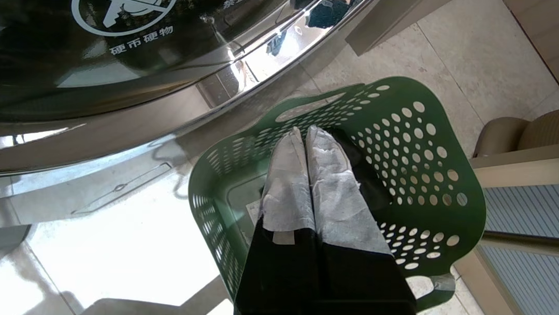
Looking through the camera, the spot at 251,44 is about 29.4 centimeters away.
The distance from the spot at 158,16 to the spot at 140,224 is 56.4 centimeters.
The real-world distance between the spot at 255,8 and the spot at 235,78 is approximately 6.2 centimeters.
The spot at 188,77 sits 27.1 centimeters from the camera.
